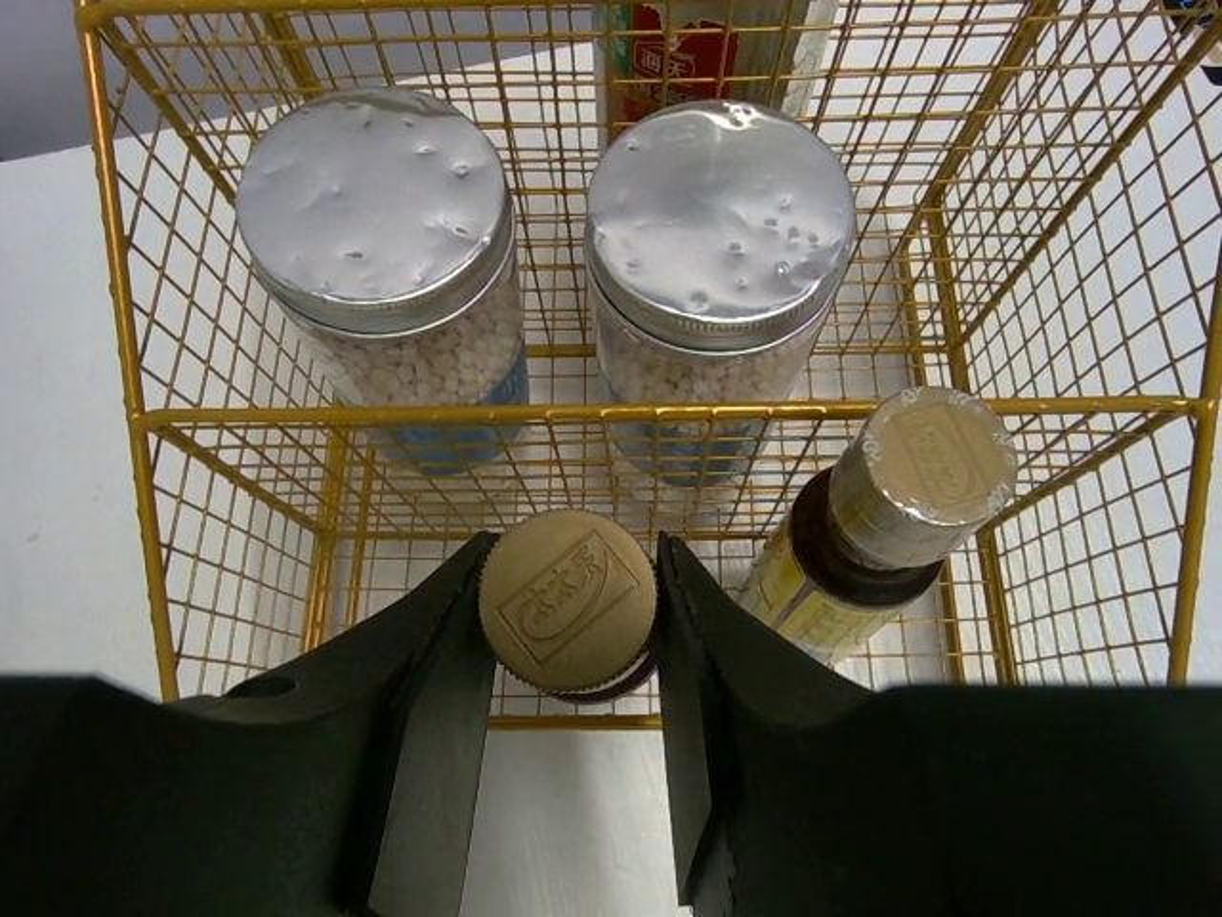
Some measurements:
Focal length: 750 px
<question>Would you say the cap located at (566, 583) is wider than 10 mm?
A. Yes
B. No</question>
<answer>A. Yes</answer>
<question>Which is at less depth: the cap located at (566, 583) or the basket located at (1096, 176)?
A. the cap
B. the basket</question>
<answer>A. the cap</answer>
